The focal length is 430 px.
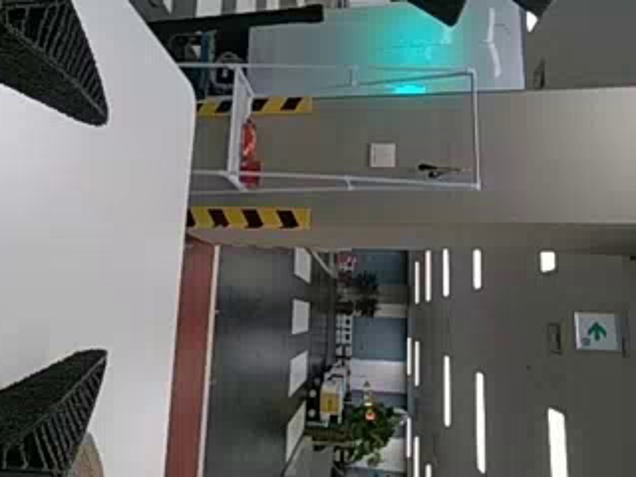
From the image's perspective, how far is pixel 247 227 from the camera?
7.557 feet

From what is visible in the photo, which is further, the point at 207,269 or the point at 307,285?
the point at 307,285

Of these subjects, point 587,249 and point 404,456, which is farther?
point 404,456

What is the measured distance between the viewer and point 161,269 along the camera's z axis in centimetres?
59.2

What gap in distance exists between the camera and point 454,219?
2.17m

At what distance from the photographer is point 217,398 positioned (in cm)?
337.8

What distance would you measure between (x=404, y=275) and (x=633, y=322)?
11.45 m

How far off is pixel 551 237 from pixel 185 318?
216.7 cm

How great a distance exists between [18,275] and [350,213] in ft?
6.41

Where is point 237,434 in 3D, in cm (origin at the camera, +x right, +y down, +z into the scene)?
(-74.7, 180.7, 391.3)

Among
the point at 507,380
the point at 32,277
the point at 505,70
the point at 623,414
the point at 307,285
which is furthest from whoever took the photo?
the point at 307,285

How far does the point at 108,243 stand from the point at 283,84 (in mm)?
2141

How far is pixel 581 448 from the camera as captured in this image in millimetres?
3413

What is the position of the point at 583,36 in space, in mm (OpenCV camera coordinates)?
(2169, -1661, 3705)

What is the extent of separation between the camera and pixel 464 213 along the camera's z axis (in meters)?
2.17

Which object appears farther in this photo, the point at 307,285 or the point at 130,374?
the point at 307,285

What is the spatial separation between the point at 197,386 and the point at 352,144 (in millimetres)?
1925

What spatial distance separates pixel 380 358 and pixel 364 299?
1.92m

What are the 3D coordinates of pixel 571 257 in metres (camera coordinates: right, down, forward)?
(2.035, 0.152, 3.647)

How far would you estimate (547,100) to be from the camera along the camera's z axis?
7.293 ft

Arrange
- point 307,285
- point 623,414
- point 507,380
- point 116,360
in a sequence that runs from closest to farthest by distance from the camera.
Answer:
1. point 116,360
2. point 623,414
3. point 507,380
4. point 307,285

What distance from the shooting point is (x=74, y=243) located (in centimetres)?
40.7

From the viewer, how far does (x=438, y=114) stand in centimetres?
229.2
